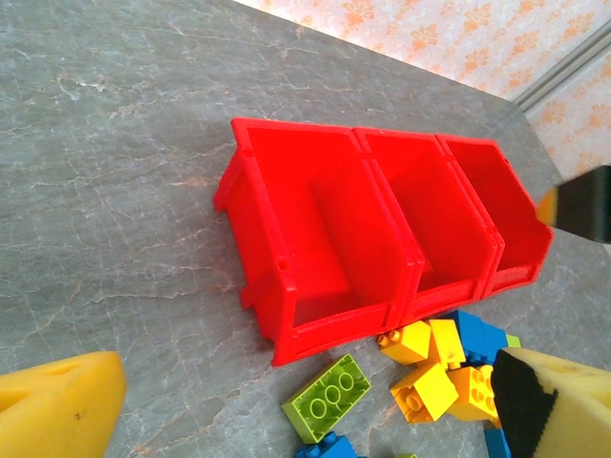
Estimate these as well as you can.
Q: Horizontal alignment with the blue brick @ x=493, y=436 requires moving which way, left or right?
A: Right
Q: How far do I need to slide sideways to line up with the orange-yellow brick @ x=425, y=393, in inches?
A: 3.8 in to the right
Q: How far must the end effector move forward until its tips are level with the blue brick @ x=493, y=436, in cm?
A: Around 15.8 cm
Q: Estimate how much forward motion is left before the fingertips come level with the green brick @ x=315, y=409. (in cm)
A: Around 11.8 cm
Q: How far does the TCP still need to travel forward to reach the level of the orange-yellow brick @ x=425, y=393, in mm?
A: Around 145 mm
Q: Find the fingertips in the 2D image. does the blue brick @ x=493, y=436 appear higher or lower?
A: Lower
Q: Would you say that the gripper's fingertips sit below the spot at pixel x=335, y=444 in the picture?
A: No
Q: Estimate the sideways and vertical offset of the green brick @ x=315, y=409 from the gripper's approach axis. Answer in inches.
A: 0.3 in to the right, 6.4 in down
